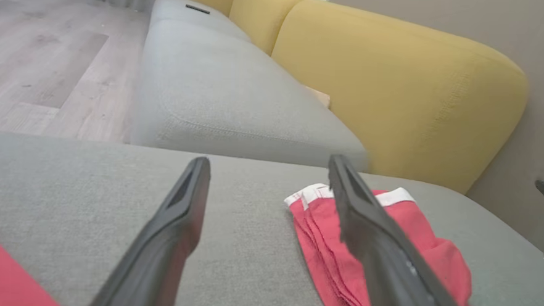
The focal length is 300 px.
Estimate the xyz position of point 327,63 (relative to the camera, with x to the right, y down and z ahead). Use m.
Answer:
(0.211, -0.340, 1.130)

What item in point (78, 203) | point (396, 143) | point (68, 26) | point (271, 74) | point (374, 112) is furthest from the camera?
point (68, 26)

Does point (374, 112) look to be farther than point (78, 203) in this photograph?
Yes

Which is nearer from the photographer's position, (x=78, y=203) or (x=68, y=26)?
(x=78, y=203)

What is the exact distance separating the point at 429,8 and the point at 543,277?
1.036 metres

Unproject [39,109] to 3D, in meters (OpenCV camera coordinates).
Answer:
(-0.794, -0.148, 0.990)

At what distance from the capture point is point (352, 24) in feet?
3.488

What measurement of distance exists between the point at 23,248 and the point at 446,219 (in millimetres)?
540

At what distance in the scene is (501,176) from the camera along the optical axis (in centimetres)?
84.1

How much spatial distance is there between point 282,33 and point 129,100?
0.832m

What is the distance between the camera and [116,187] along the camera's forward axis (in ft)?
0.965

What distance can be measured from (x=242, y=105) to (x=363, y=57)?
495 mm

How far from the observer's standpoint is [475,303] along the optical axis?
32.6 cm

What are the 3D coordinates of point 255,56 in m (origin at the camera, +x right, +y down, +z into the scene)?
(-0.067, -0.396, 1.217)

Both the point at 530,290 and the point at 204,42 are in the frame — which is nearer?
the point at 530,290

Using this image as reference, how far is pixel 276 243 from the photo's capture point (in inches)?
11.67

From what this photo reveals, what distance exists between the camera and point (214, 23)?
1626 mm

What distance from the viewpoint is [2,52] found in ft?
4.129

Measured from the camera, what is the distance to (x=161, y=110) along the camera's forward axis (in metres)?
0.602

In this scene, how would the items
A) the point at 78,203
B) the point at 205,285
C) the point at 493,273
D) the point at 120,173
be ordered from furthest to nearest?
1. the point at 493,273
2. the point at 120,173
3. the point at 78,203
4. the point at 205,285

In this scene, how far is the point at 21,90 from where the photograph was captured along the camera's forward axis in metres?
1.051

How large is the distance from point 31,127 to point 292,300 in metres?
1.017

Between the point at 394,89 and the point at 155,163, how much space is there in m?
0.689
